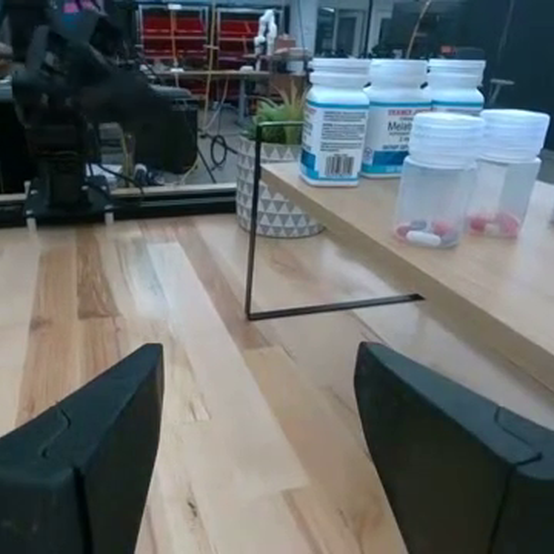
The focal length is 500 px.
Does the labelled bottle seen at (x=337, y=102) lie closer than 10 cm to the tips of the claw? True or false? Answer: false
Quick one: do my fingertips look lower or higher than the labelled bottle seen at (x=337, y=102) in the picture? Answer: In the picture, the fingertips appear lower than the labelled bottle seen at (x=337, y=102).
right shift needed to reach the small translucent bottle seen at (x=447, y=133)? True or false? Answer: true
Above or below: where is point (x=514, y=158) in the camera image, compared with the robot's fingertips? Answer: Point (x=514, y=158) appears above the robot's fingertips in the camera image.
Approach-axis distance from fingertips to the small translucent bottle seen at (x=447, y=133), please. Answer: Something like 14.6 cm.
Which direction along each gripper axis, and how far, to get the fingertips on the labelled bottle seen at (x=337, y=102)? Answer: It's 7.1 cm to the right, 5.1 cm up and 26.1 cm forward.
